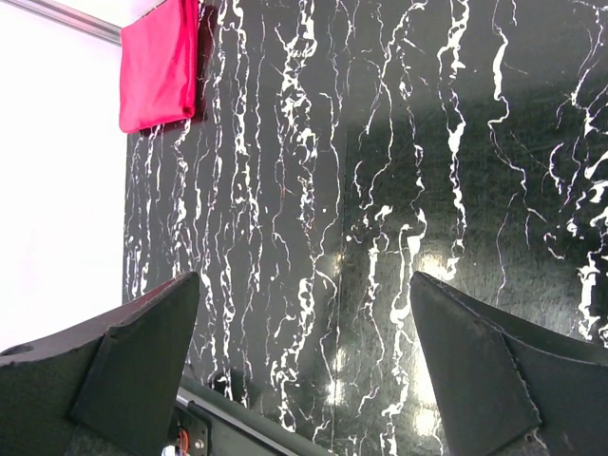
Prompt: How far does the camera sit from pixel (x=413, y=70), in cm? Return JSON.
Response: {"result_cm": 38.0}

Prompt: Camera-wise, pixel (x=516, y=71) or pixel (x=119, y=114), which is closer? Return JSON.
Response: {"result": "pixel (x=516, y=71)"}

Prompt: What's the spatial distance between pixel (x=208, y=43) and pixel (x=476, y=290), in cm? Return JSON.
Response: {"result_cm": 56.4}

